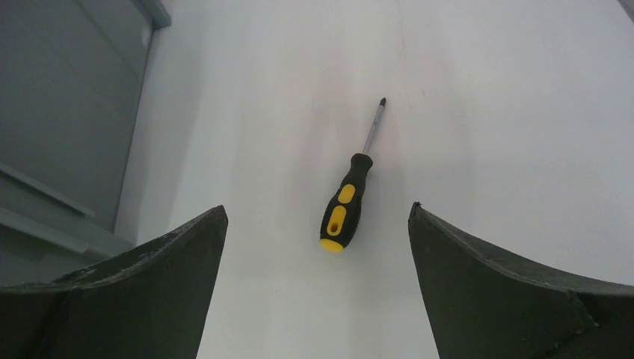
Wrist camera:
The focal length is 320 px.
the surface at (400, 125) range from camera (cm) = 29
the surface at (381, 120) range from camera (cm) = 30
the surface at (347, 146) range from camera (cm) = 29
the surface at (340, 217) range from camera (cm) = 23
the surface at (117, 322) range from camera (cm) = 7
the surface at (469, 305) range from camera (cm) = 9
